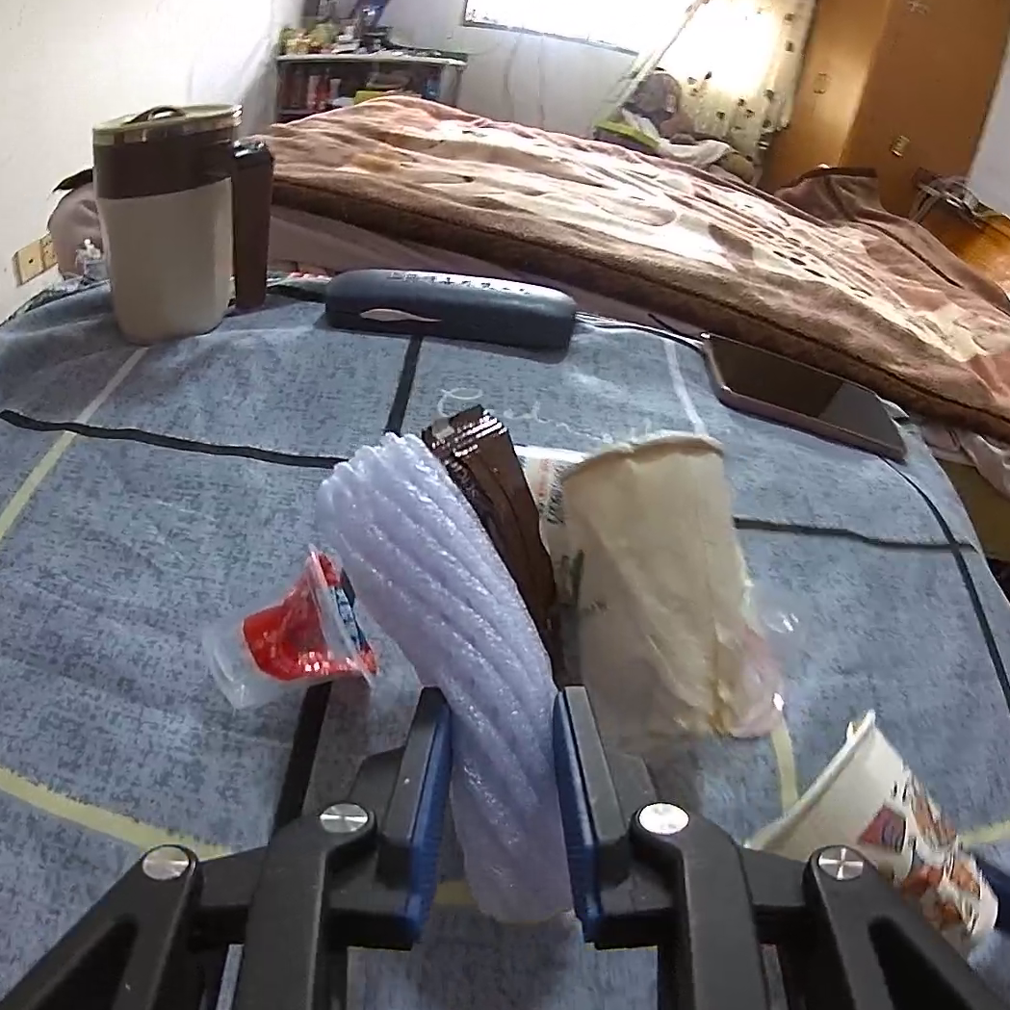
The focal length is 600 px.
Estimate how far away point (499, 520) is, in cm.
15.2
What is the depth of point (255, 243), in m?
0.256
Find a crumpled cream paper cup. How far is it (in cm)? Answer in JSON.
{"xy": [663, 583], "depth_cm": 14.8}
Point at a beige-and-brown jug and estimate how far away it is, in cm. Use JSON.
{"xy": [172, 218], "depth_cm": 23.3}
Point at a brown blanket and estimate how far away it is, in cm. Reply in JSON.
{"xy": [702, 237], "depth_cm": 87.5}
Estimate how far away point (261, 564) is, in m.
0.197
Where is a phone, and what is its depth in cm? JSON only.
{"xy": [808, 396], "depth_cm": 35.1}
